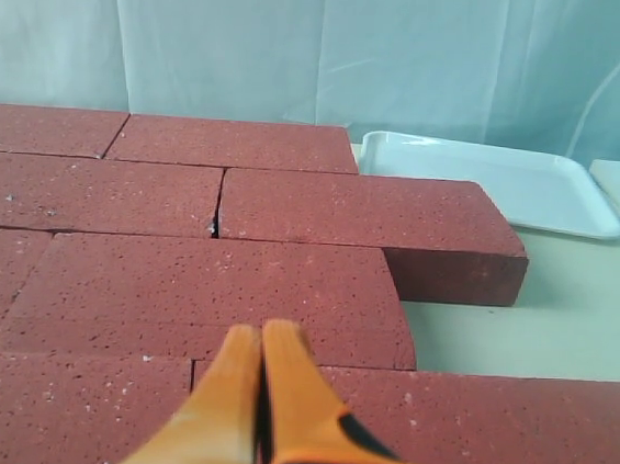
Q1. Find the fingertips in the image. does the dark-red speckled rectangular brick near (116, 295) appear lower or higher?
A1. Higher.

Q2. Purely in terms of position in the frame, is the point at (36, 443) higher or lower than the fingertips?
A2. Lower.

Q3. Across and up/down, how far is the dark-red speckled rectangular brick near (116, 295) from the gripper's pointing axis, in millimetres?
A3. Left: 90 millimetres, down: 89 millimetres.

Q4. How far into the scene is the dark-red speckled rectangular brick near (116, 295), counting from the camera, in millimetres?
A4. Around 335 millimetres.

